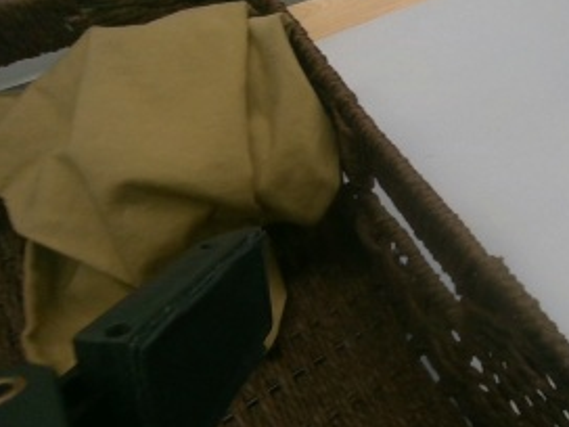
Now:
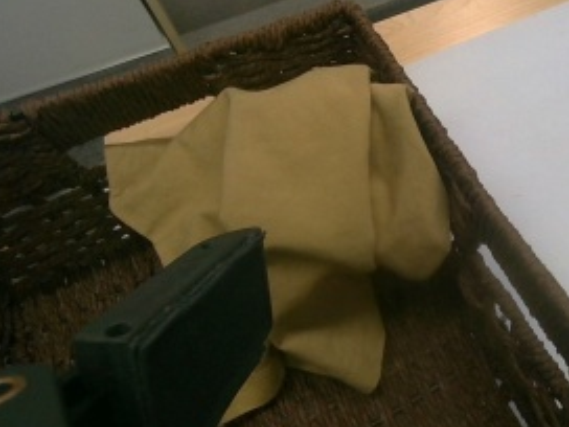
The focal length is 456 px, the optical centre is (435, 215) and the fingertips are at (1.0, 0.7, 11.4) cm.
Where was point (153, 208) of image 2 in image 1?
[5, 161]
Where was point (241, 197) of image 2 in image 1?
[96, 131]
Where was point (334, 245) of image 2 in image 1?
[204, 179]
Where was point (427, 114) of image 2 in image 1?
[307, 43]
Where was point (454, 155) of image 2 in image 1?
[332, 80]
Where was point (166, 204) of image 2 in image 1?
[21, 156]
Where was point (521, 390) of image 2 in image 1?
[422, 332]
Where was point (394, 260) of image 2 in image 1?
[278, 199]
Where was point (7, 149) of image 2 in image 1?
out of view
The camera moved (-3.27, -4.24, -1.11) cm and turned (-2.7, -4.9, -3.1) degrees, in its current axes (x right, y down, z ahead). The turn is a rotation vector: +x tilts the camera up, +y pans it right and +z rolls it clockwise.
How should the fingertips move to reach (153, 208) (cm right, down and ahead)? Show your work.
Match in image 1: (5, 161)
Lens distortion: small
Without the rotation = (5, 161) rotated by (2.7, 4.9, 3.1) degrees = (74, 123)
Disparity in y = 123 − 208 = -85 px
Pixels from centre = 123 − 215 = -92 px
Depth = (focal length × move down − pixels from centre × move ahead) / disparity = (456 × (-4.24) − (-92) × (-1.11)) / (-85) = (-1933.44 − 102.12) / (-85) = -2035.56 / (-85) = 23.9 cm
Right of the camera = (x − centre x) × depth / focal length = (153 − 435) × 23.9 / 456 = -14.8 cm
Down from the camera = (y − centre y) × depth / focal length = (208 − 215) × 23.9 / 456 = -0.4 cm
Offset = (right, down, depth) − fingertips = (-14.8, -0.4, 23.9) − (1.0, 0.7, 11.4) = (-15.8, -1.1, 12.5) cm
Between the fingers? no
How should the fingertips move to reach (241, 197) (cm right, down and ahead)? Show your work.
Match in image 1: (96, 131)
Lens distortion: small
Without the rotation = (96, 131) rotated by (2.7, 4.9, 3.1) degrees = (155, 98)
Disparity in y = 98 − 197 = -99 px
Pixels from centre = 98 − 215 = -117 px
Depth = (focal length × move down − pixels from centre × move ahead) / disparity = (456 × (-4.24) − (-117) × (-1.11)) / (-99) = (-1933.44 − 129.87) / (-99) = -2063.31 / (-99) = 20.8 cm
Right of the camera = (x − centre x) × depth / focal length = (241 − 435) × 20.8 / 456 = -8.8 cm
Down from the camera = (y − centre y) × depth / focal length = (197 − 215) × 20.8 / 456 = -0.8 cm
Offset = (right, down, depth) − fingertips = (-8.8, -0.8, 20.8) − (1.0, 0.7, 11.4) = (-9.8, -1.5, 9.4) cm
Between the fingers? no
